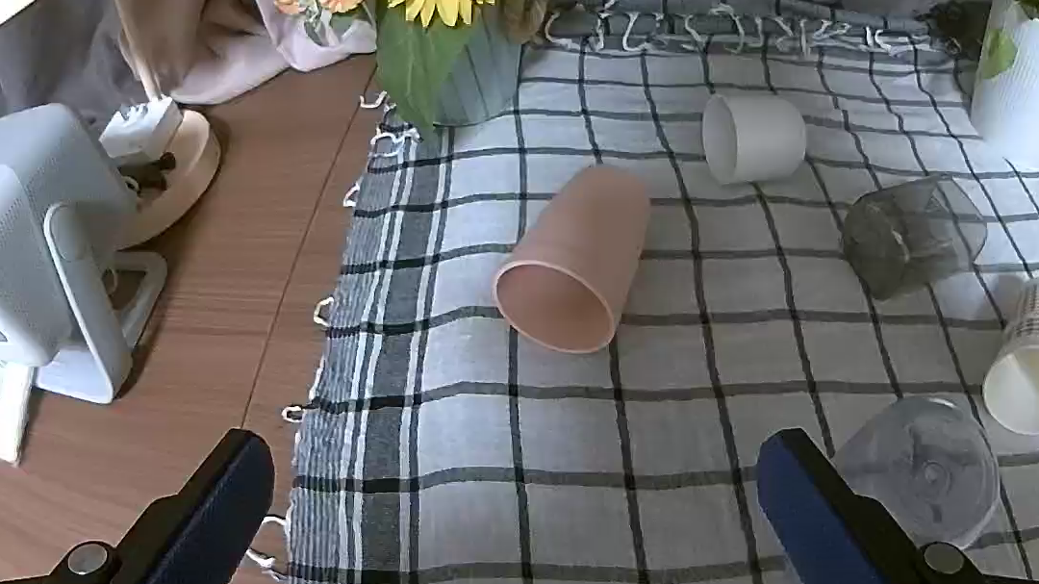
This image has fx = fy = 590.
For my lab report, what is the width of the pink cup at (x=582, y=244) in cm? 6.7
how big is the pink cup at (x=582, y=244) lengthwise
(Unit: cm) 11.6
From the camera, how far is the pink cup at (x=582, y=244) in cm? 31.3
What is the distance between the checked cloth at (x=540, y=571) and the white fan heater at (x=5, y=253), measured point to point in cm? 35.3
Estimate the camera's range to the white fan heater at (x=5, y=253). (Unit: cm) 25.3
